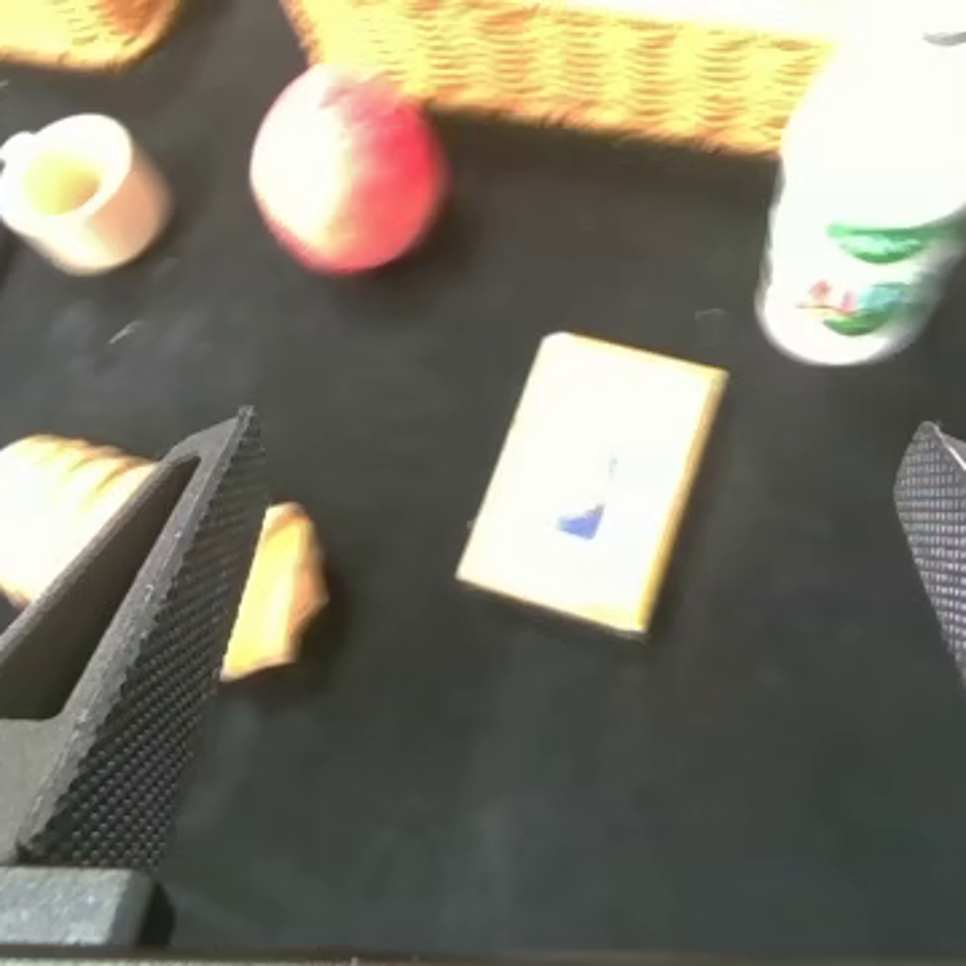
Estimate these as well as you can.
Edge to edge, how wide is the red apple, in m?

0.071 meters

How do the red apple and the bottle compare, which is closer to the camera?

the bottle

